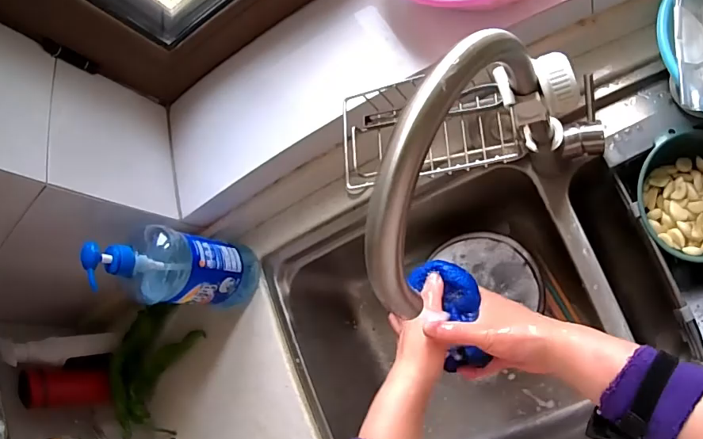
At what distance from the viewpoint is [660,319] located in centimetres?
62.9

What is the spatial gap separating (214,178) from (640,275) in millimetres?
660

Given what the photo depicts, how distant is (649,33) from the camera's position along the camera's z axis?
1.664 ft

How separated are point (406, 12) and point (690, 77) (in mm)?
350

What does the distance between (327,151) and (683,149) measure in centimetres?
46.5

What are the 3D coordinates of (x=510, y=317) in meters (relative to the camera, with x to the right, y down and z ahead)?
(0.141, 0.089, 0.414)

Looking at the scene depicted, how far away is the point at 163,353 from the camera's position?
0.767m

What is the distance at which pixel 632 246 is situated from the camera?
27.35 inches

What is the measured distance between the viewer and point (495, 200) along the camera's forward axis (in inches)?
30.84

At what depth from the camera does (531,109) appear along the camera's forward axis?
40.1cm

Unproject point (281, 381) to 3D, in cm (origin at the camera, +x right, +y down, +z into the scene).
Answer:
(-10.6, 22.5, 66.3)

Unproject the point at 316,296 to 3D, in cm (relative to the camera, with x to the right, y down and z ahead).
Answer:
(-5.5, 11.5, 73.8)

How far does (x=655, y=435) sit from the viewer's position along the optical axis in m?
0.297

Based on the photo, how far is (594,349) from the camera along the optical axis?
35.5 cm

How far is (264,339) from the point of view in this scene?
688 millimetres
